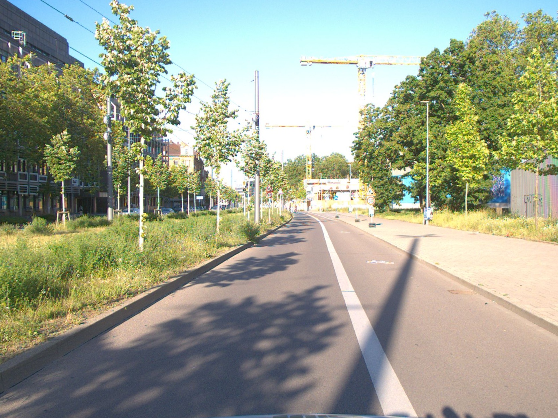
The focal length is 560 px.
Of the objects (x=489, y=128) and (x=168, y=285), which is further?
(x=489, y=128)

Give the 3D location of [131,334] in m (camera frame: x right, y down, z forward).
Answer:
(-1.74, 1.41, 6.68)

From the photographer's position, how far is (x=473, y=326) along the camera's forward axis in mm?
7411

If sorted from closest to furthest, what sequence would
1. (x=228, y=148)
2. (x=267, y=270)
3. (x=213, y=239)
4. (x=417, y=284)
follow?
(x=417, y=284) → (x=267, y=270) → (x=213, y=239) → (x=228, y=148)

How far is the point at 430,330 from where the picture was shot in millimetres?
7183

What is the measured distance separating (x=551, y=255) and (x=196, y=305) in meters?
11.3

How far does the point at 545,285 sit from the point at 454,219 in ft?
92.1

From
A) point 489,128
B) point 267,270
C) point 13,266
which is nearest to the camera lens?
point 13,266

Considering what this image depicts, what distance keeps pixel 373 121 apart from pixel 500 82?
2355 cm

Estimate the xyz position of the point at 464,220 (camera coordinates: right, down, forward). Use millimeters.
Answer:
(10919, 647, 33045)

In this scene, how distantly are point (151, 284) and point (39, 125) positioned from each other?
49802 millimetres

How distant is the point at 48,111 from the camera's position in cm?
5280

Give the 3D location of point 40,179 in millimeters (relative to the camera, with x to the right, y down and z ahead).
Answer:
(-31222, -3681, 74113)

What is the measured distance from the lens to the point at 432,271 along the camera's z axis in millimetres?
14050

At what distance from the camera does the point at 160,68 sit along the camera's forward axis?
1268 cm

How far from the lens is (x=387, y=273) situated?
13287 millimetres

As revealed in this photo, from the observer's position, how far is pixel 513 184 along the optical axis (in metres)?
49.7

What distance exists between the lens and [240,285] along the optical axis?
10919mm

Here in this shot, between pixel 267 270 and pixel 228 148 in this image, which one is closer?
pixel 267 270

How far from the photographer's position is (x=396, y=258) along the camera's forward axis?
1721 cm

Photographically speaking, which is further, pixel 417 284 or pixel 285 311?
pixel 417 284

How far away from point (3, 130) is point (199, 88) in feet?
140

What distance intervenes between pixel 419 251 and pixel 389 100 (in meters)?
49.1
